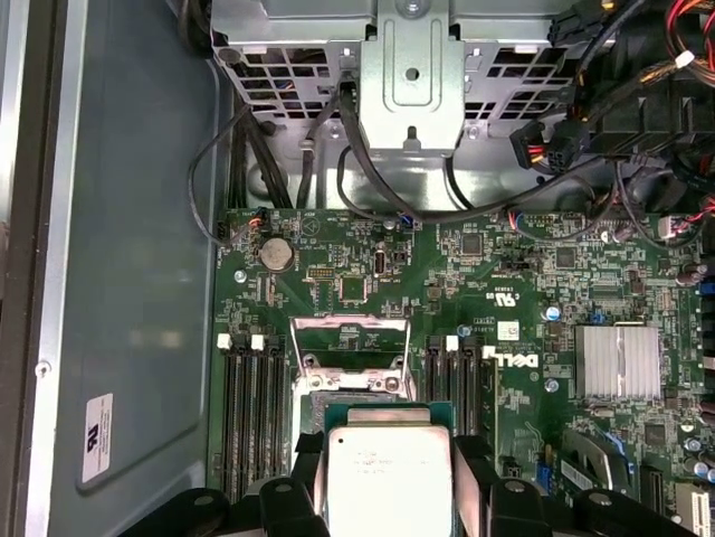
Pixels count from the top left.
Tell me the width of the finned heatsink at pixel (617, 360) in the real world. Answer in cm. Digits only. 4.6
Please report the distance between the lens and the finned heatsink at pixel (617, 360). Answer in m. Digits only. 0.257
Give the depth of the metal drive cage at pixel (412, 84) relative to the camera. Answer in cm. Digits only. 20.3
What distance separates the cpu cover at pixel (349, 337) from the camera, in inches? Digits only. 10.9
